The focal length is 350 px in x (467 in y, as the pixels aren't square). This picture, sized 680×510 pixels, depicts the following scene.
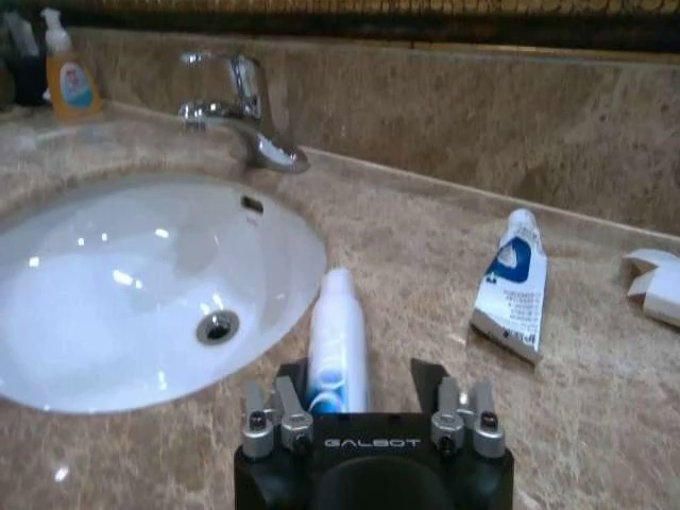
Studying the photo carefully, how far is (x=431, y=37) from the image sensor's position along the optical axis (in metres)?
0.42

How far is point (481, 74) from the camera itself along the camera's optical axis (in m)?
0.41

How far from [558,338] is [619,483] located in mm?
91

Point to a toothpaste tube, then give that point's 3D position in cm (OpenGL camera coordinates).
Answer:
[514,281], at (14.4, -1.2, -29.2)

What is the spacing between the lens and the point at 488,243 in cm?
35.9

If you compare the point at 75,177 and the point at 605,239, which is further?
the point at 75,177

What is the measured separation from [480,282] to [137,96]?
2.292 feet

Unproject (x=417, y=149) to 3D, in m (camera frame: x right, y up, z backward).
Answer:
(0.101, 0.116, -0.476)

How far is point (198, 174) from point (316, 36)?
23.5 centimetres

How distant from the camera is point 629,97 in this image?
13.47 inches

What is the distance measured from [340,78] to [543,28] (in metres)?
0.26

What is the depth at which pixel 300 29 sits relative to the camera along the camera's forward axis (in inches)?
20.08

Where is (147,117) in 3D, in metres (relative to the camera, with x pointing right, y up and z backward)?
(-0.372, 0.205, -0.651)

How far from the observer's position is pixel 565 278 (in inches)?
12.26

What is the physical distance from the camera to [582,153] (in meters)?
0.38

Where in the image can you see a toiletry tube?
(338, 338)

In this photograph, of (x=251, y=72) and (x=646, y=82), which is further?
(x=251, y=72)

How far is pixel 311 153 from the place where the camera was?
22.01 inches

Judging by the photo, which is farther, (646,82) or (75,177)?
(75,177)
